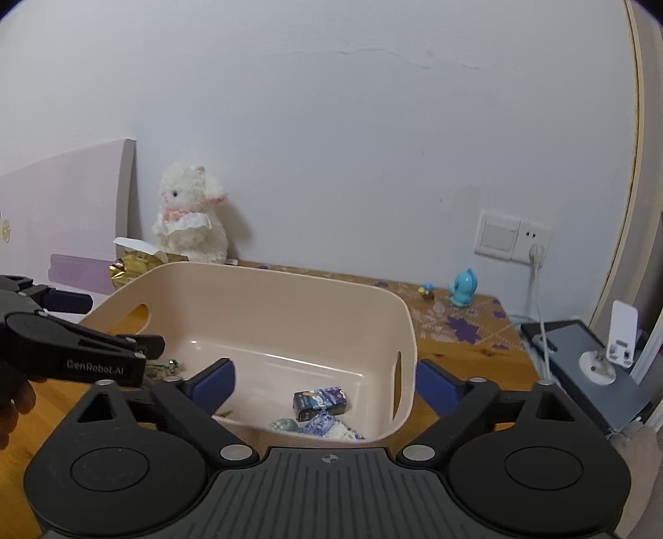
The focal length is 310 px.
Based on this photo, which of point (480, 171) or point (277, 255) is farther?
point (277, 255)

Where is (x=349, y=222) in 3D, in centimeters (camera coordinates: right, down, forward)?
(4.1, -13.6, 59.8)

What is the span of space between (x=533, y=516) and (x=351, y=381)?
0.332 m

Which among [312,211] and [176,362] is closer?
[176,362]

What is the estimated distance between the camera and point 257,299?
35.9 cm

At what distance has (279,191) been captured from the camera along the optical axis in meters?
0.592

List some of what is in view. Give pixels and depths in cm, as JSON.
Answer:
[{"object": "small dark blue carton", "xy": [320, 401], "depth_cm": 30.0}, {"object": "small blue figurine", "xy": [463, 287], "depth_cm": 53.4}, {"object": "wooden desk", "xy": [468, 357], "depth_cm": 41.6}]

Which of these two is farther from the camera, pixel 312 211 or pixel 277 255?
pixel 277 255

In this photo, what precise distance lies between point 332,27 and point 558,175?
53.1cm

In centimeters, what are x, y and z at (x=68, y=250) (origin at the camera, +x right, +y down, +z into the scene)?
(-72.1, -11.6, 63.2)

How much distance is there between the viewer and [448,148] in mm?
501

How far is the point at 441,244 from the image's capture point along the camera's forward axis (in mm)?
586

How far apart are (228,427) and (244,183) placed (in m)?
0.541

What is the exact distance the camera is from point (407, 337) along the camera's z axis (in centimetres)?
26.5

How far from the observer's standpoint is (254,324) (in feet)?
1.229

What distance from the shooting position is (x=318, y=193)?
58.2cm

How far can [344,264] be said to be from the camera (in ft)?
2.100

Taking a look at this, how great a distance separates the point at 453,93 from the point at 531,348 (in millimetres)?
511
